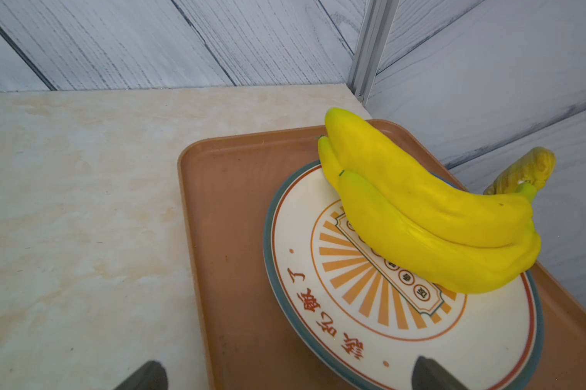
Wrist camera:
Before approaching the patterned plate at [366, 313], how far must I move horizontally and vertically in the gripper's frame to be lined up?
right 4.8 cm / down 4.4 cm

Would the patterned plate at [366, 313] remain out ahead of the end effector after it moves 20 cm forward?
no

